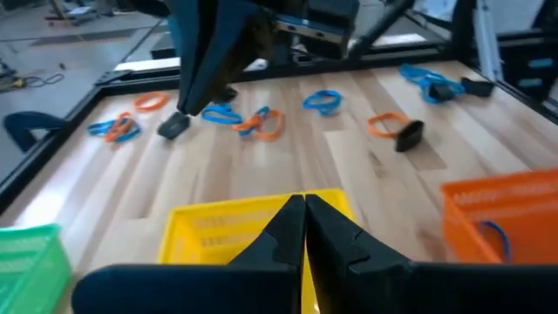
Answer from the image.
Is the spot at (x=63, y=64) set back farther from the camera than the spot at (x=18, y=214)?
A. No
B. Yes
Answer:
B. Yes
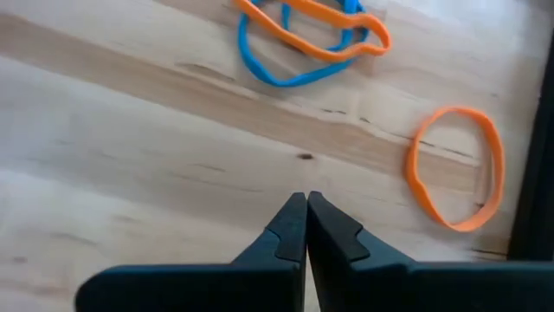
Is the spot at (x=459, y=36) set back farther from the camera than the spot at (x=191, y=208)?
A. No
B. Yes
Answer:
B. Yes
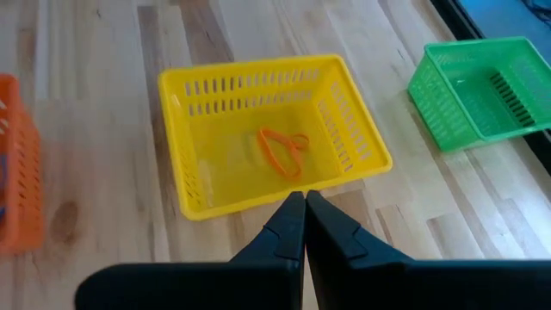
Is the yellow basket near (x=267, y=130) set back farther from the camera than the spot at (x=525, y=70)?
A. No
B. Yes
Answer:
A. No
